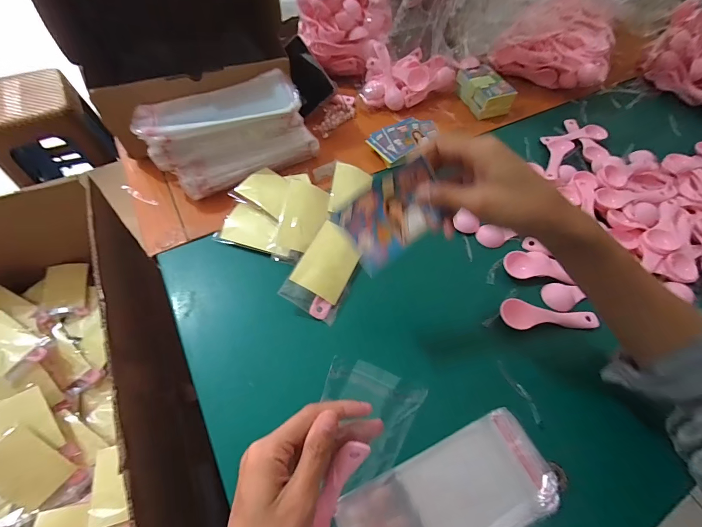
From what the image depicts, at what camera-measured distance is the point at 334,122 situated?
0.503m

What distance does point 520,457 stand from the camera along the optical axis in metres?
0.294

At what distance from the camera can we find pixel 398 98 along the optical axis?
0.548 metres

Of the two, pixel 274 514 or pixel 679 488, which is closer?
pixel 274 514

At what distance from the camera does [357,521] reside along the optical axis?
0.891 feet

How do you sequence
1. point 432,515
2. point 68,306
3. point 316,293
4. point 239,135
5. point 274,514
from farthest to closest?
point 68,306 > point 239,135 > point 316,293 > point 432,515 > point 274,514

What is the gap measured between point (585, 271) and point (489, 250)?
162mm

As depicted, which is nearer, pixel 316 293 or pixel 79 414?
pixel 316 293

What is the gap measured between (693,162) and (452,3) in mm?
455

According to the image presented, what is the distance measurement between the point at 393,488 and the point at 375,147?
0.432 metres

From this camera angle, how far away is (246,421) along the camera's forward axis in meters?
0.306

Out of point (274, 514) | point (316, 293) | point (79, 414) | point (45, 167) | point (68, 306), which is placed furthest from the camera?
point (45, 167)

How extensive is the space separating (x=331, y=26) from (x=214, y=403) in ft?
1.939

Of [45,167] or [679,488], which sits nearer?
[679,488]

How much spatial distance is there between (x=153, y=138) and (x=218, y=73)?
13.0 centimetres

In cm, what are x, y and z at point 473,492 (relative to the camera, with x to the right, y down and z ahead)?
(11.1, 20.6, 29.0)

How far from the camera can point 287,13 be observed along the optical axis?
701 mm

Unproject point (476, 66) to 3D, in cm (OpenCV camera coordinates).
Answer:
(22.8, -35.6, 58.2)

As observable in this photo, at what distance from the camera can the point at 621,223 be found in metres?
0.415

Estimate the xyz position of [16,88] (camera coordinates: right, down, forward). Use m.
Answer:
(-1.056, -0.552, 1.015)

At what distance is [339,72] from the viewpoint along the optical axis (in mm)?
589

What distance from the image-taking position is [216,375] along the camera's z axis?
1.065ft

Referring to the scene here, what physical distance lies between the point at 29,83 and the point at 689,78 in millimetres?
1738
